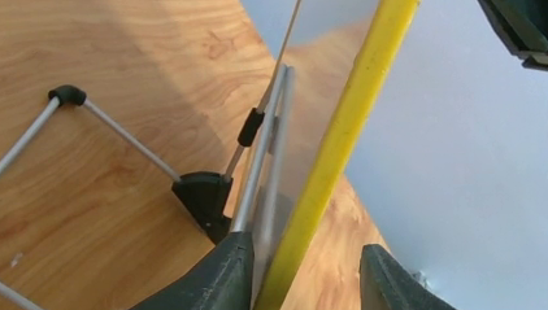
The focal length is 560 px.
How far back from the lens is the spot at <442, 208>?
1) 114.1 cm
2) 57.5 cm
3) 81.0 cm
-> 3) 81.0 cm
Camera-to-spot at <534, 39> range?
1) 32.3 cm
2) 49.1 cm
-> 1) 32.3 cm
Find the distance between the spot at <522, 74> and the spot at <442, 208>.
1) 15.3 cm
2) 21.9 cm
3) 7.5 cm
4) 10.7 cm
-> 2) 21.9 cm
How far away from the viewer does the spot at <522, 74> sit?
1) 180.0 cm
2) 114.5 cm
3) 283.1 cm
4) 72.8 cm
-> 4) 72.8 cm
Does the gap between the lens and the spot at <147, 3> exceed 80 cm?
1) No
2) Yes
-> 1) No
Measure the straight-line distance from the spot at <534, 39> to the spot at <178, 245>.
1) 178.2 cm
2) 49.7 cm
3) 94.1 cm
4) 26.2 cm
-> 4) 26.2 cm
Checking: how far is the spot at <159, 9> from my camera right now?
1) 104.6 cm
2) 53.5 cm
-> 2) 53.5 cm
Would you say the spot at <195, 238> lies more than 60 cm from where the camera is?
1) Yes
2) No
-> 2) No
